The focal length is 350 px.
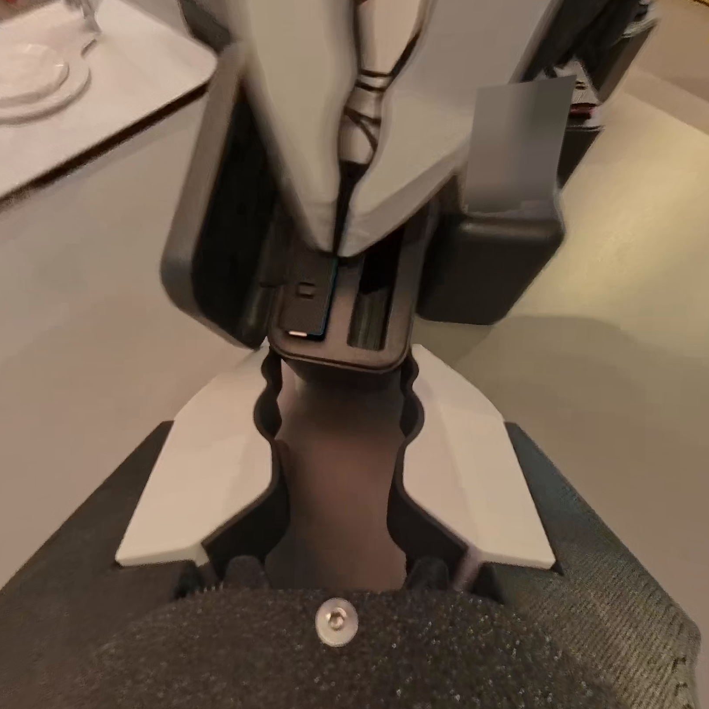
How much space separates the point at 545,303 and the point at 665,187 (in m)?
0.13

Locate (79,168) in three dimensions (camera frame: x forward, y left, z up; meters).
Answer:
(0.220, 0.170, 0.112)

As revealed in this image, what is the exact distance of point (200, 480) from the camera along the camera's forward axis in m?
0.07

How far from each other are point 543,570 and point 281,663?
4.5 cm

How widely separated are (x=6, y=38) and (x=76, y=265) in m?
0.22

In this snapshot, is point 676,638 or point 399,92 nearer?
point 676,638

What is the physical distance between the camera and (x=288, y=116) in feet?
0.28

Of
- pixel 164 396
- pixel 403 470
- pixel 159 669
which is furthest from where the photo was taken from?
pixel 164 396

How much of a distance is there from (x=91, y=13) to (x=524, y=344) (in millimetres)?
372

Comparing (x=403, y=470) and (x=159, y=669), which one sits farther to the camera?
(x=403, y=470)

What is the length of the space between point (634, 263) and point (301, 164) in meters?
0.20

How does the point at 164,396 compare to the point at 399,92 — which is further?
the point at 164,396

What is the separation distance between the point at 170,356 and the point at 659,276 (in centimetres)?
26.1

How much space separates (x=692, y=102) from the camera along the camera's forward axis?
0.28 m

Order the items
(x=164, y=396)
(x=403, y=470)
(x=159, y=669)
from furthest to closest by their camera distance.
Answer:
(x=164, y=396) → (x=403, y=470) → (x=159, y=669)

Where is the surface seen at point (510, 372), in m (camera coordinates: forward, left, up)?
(0.172, -0.074, -0.010)

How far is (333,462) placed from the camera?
148 millimetres

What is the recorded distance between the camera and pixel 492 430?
0.09 metres

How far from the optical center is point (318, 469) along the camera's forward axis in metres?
0.15

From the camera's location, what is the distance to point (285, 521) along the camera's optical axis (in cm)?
7.4

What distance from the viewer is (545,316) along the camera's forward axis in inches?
7.40

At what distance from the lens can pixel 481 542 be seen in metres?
0.06

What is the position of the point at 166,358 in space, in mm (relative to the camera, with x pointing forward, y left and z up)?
(165, 90, -3)
